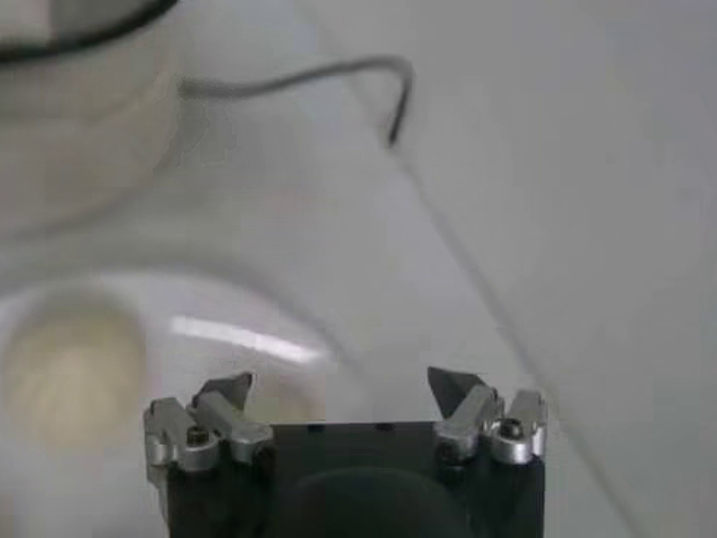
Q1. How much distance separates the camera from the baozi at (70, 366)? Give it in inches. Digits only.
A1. 11.5

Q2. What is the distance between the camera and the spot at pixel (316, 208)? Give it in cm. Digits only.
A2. 44.5

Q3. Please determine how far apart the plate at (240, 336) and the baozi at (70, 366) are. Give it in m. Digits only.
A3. 0.109

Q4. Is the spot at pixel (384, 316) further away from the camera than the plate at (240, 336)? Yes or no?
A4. yes

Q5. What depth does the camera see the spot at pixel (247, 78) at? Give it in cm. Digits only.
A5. 51.4

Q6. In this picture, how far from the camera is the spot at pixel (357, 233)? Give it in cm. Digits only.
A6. 44.5

